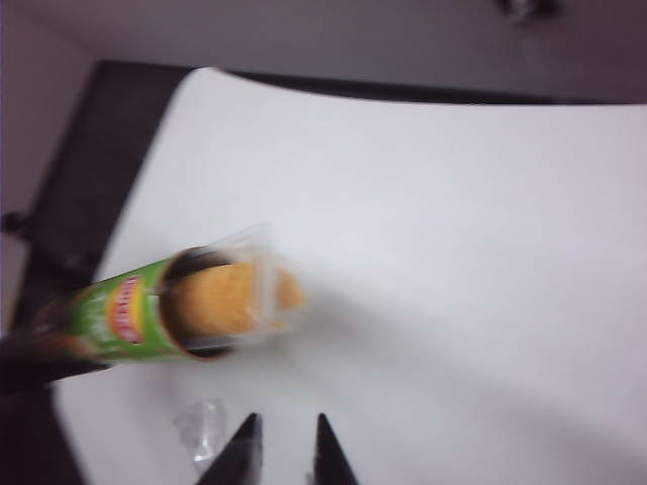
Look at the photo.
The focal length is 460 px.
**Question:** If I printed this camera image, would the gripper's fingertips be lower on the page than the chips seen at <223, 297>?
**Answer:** Yes

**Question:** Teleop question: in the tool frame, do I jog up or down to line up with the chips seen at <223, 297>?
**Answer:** Down

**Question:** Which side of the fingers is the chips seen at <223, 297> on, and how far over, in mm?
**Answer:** Left: 50 millimeters

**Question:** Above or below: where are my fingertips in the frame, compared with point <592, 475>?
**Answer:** Above

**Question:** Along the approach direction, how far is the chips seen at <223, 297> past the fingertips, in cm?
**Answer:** Approximately 13.1 centimeters

